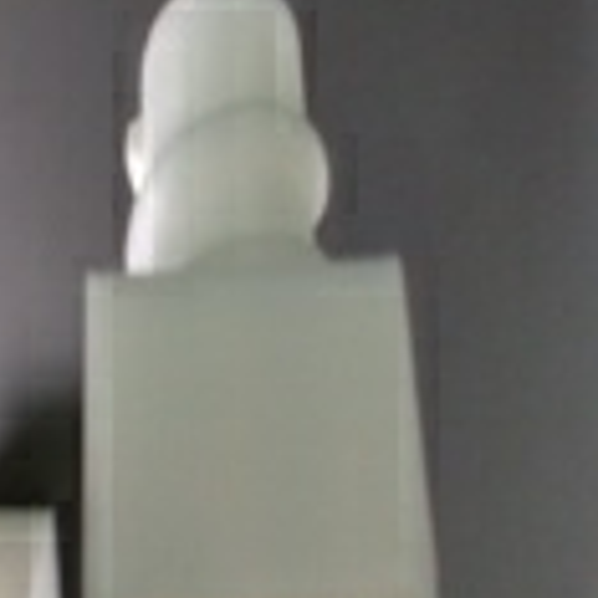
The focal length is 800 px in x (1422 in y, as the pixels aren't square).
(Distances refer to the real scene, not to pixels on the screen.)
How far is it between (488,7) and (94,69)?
0.070 meters

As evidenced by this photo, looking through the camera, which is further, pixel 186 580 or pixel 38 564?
pixel 38 564

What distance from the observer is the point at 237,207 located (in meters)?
0.078

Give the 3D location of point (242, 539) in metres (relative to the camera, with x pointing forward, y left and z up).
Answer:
(0.067, 0.005, -0.011)

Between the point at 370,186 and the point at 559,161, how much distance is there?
33 millimetres

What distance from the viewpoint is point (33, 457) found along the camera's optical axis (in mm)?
162

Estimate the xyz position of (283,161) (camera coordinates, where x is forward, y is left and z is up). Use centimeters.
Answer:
(8.0, 0.2, 0.8)

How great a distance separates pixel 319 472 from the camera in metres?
0.069

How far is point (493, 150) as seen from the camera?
152 millimetres

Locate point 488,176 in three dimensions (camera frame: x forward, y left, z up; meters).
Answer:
(0.153, -0.034, 0.013)

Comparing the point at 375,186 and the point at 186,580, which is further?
the point at 375,186

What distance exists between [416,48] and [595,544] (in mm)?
70

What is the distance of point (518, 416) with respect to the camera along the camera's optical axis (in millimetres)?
164

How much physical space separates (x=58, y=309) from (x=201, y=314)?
9.3 centimetres

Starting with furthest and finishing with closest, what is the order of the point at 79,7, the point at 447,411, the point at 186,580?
the point at 447,411 > the point at 79,7 > the point at 186,580

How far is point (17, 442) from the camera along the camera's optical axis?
0.528ft

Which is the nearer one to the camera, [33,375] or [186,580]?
[186,580]

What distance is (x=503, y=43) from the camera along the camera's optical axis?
0.484ft

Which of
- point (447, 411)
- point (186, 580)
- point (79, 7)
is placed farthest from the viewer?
point (447, 411)

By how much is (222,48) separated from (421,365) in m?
0.086

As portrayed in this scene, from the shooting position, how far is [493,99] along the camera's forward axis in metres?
0.150

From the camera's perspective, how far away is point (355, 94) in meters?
0.148

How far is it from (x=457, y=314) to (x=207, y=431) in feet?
0.321
